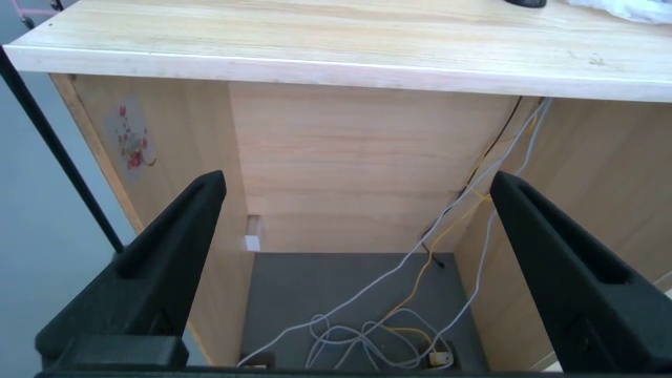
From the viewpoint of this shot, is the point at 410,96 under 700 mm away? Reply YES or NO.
NO
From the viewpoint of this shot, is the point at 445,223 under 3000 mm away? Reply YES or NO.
YES
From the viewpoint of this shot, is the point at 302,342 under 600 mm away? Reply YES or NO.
NO
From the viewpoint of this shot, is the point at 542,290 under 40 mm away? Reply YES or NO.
NO
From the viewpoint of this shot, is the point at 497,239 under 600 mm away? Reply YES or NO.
NO
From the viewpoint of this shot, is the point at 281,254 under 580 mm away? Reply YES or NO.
NO
